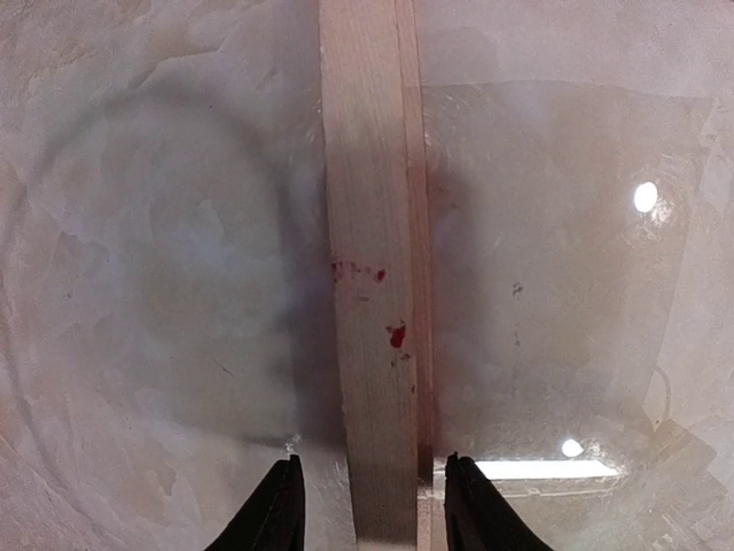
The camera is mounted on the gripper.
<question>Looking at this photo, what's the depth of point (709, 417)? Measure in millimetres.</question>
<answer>95 millimeters.</answer>
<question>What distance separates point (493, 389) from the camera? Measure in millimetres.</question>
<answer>98 millimeters.</answer>
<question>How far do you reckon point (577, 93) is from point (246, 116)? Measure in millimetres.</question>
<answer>82 millimeters.</answer>
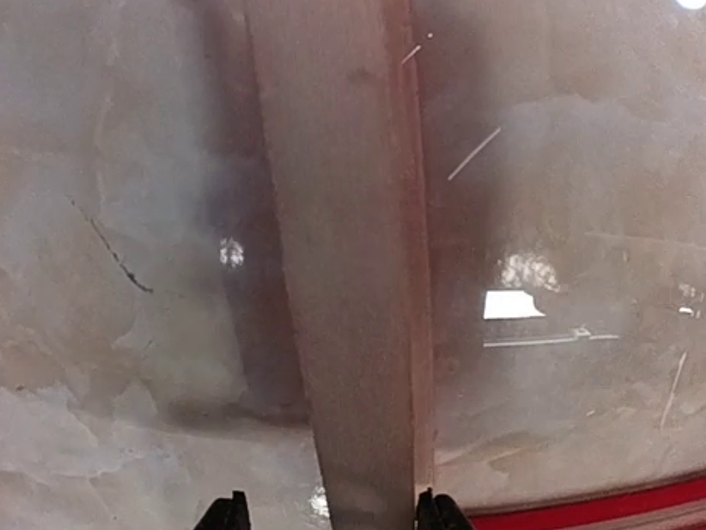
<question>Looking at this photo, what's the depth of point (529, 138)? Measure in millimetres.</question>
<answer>81 millimeters.</answer>
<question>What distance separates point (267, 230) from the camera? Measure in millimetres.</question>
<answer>90 millimeters.</answer>
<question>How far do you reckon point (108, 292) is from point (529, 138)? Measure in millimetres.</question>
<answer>81 millimeters.</answer>
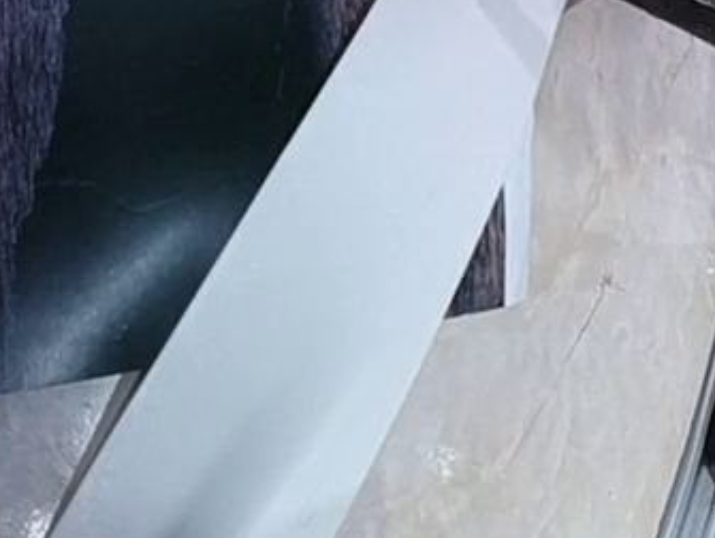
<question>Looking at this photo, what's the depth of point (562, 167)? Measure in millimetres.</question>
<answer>194 millimeters.</answer>
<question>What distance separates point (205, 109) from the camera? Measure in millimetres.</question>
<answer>111 millimeters.</answer>
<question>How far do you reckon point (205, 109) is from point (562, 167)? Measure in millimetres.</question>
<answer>113 millimeters.</answer>
